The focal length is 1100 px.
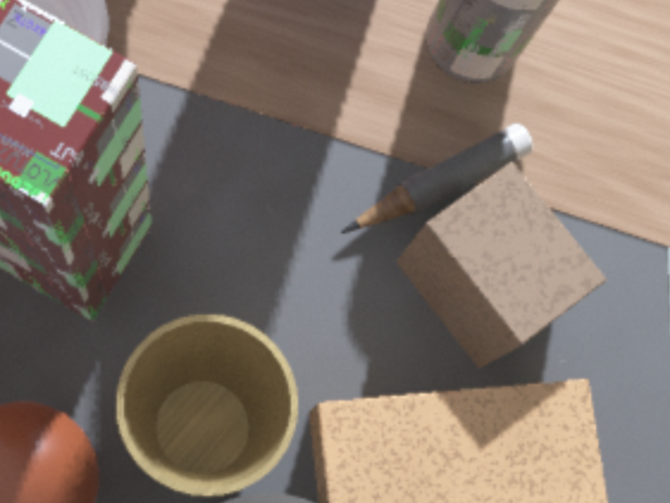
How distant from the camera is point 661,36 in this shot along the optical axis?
646 millimetres

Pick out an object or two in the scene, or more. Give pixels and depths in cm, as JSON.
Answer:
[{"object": "cup", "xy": [206, 404], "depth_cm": 55.6}, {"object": "marker", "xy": [449, 177], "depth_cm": 58.8}]

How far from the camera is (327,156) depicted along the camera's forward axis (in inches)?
23.73

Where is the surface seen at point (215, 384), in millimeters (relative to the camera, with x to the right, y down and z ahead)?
(-61, 69, 559)

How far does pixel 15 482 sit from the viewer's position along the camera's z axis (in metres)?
0.468

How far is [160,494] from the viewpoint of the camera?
21.47 inches

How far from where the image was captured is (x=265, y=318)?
576mm

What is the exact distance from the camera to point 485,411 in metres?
0.540

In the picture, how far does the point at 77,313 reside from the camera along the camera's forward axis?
0.561 metres

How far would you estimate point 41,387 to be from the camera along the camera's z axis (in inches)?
21.67

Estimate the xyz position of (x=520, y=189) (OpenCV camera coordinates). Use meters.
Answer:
(0.086, -0.028, 0.532)
